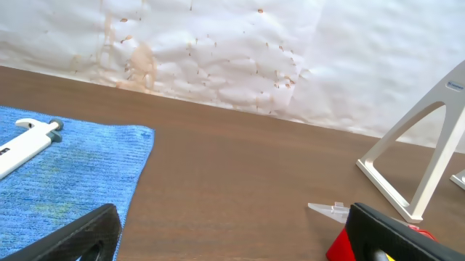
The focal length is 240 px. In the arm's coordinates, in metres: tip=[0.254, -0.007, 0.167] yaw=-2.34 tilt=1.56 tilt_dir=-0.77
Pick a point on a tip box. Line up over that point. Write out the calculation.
Tip box: pixel (336, 249)
Going straight down, the gripper lands: below the image
Error right in the image ≈ 0.171 m
Error up in the image ≈ 0.131 m
Image right, in the arm's axes = (cos(yaw), sin(yaw)) = (cos(-2.34), sin(-2.34)) = (-0.696, -0.718)
Image up, in the arm's axes = (-sin(yaw), cos(yaw)) = (0.718, -0.696)
Move = error right · image right + error up · image up = 0.171 · (-0.696, -0.718) + 0.131 · (0.718, -0.696) = (-0.025, -0.214) m
New position = tip + move = (0.254, -0.007) + (-0.025, -0.214) = (0.229, -0.221) m
Length of the move = √((-0.025)² + (-0.214)²) = 0.215 m
Lined up already (within 0.02 m)? 0.215 ≥ 0.02, so no
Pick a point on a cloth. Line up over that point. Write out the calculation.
Cloth: pixel (73, 180)
Going straight down, the gripper lands: below the image
Error right in the image ≈ -0.171 m
Error up in the image ≈ 0.156 m
Image right, in the arm's axes = (cos(yaw), sin(yaw)) = (cos(-2.34), sin(-2.34)) = (-0.696, -0.718)
Image up, in the arm's axes = (-sin(yaw), cos(yaw)) = (0.718, -0.696)
Move = error right · image right + error up · image up = -0.171 · (-0.696, -0.718) + 0.156 · (0.718, -0.696) = (0.231, 0.014) m
New position = tip + move = (0.254, -0.007) + (0.231, 0.014) = (0.485, 0.007) m
Length of the move = √(0.231² + 0.014²) = 0.231 m
Lined up already (within 0.02 m)? 0.231 ≥ 0.02, so no
